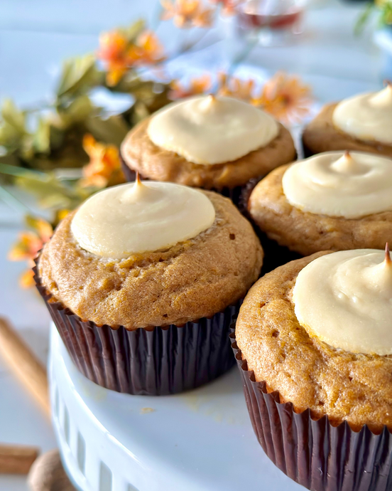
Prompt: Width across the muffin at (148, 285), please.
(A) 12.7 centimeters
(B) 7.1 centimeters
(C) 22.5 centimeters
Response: B

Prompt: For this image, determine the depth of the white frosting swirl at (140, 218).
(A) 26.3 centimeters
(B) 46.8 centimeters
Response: A

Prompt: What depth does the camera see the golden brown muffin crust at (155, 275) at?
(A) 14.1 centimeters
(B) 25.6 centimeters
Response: B

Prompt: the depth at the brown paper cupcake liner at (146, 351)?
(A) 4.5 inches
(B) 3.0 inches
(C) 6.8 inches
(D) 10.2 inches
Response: D

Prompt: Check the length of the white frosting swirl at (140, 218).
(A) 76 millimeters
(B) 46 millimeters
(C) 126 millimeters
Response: B

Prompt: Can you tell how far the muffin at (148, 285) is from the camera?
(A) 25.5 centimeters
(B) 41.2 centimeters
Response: A

